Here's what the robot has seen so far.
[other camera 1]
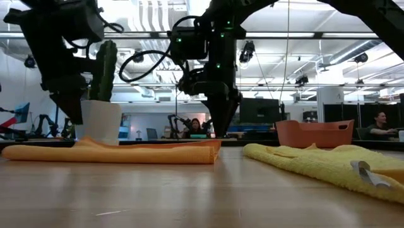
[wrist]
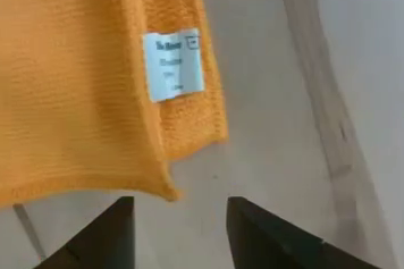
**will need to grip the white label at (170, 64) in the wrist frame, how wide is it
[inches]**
0.7 inches

